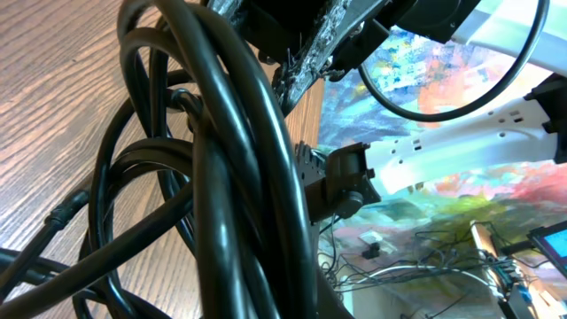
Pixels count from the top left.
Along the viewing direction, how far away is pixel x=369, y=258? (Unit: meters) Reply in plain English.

Pixel x=369, y=258 lies at roughly 1.659m from the camera.

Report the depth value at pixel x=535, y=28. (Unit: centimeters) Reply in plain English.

Seen from the camera, pixel x=535, y=28 lies at a depth of 20.8cm.

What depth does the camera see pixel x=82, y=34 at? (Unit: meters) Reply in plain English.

The camera sees pixel x=82, y=34 at a depth of 0.383m.

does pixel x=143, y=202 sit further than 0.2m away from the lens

Yes.

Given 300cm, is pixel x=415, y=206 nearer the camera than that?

Yes.

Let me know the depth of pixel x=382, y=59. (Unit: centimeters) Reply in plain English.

Seen from the camera, pixel x=382, y=59 lies at a depth of 86.6cm.

